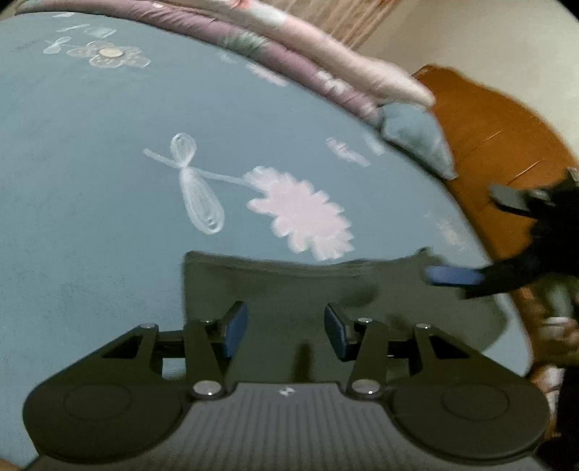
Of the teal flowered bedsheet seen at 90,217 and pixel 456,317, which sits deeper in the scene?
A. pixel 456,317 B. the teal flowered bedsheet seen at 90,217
A
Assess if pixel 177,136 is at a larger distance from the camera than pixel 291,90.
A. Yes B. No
B
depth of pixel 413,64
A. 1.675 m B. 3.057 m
A
